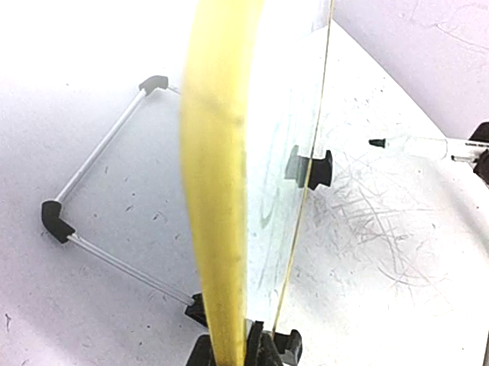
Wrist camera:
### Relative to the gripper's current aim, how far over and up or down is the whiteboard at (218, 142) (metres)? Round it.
left 0.00, then up 0.07

